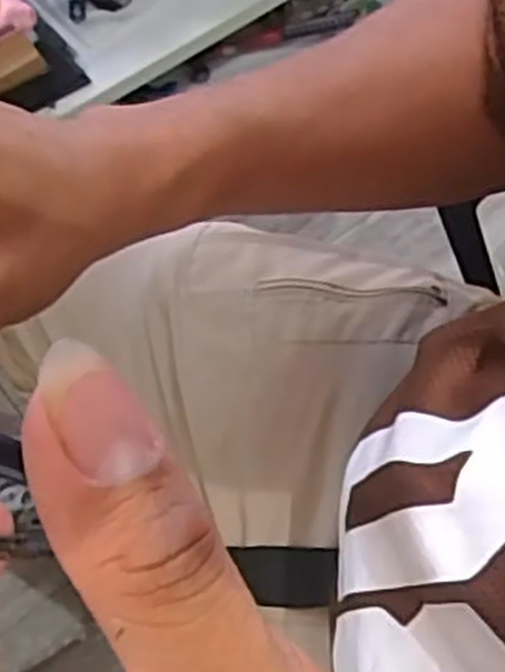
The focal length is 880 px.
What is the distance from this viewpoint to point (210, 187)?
1.067ft

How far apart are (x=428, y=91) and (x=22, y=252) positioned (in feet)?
0.575

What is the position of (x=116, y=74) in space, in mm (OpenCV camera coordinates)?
(-149, -285, 944)

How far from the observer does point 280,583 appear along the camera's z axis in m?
0.459

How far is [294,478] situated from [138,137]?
0.229m

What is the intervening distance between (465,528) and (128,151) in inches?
6.58

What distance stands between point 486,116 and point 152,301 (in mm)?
232

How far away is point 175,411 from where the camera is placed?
0.515 meters

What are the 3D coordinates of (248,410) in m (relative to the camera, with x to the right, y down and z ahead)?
(-0.003, 0.041, 0.484)

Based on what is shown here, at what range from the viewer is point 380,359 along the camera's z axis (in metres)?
0.482

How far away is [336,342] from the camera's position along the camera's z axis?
1.594 feet

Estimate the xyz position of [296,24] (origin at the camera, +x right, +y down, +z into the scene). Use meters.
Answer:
(0.062, -0.459, 1.301)

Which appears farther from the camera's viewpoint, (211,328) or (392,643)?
(211,328)

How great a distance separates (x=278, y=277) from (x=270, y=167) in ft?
0.556

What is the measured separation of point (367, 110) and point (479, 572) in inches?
7.01

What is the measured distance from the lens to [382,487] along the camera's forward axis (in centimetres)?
34.0

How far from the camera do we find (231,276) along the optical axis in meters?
0.511

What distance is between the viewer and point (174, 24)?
3.219 ft

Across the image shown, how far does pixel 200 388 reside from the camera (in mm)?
487
